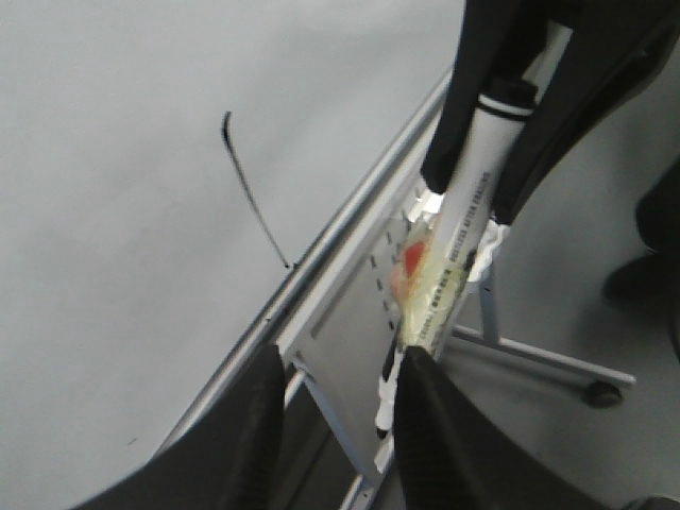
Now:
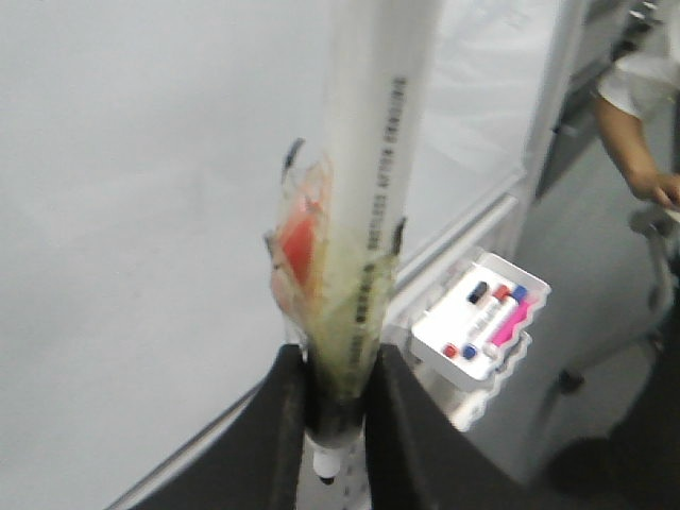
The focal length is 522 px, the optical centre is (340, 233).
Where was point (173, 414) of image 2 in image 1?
[214, 337]
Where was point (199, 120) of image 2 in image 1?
[132, 129]
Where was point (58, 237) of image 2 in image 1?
[71, 243]
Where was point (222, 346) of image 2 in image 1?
[230, 280]
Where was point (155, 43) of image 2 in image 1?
[75, 92]
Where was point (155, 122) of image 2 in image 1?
[100, 144]
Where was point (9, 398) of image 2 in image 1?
[88, 354]
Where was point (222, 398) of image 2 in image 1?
[249, 317]
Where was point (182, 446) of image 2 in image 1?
[232, 358]
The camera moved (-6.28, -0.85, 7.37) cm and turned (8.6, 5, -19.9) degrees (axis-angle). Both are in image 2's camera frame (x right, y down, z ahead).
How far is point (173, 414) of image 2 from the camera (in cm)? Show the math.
Match in image 1: (214, 337)
Lens distortion: small
With the camera's turn undone = (214, 337) rotated by (-8.6, -5, 19.9) degrees = (116, 363)
Shift in x = 116 - 173 = -57 px
Pixels from centre = 116 - 340 = -224 px
Depth = (focal length · move right - pixels from centre · move ahead) / shift = (522 · (-6.28) - (-224) · 7.37) / (-57) = (-3278.16 - (-1650.88)) / (-57) = -1627.28 / (-57) = 28.5 cm
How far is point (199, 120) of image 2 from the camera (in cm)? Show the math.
Match in image 1: (132, 129)
Lens distortion: small
With the camera's turn undone = (132, 129) rotated by (-8.6, -5, 19.9) degrees = (120, 133)
Shift in x = 120 - 199 = -79 px
Pixels from centre = 120 - 340 = -220 px
Depth = (focal length · move right - pixels from centre · move ahead) / shift = (522 · (-6.28) - (-220) · 7.37) / (-79) = (-3278.16 - (-1621.4)) / (-79) = -1656.76 / (-79) = 21.0 cm
